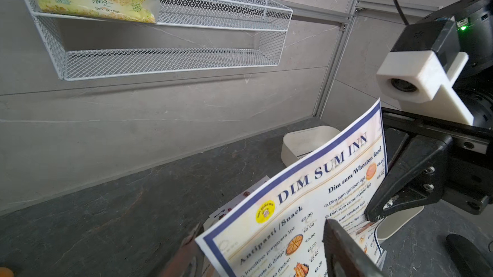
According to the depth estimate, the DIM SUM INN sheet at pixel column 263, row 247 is 10.2 centimeters from the camera.
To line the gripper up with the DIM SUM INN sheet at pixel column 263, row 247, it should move 0.0 centimeters left and 1.2 centimeters down.
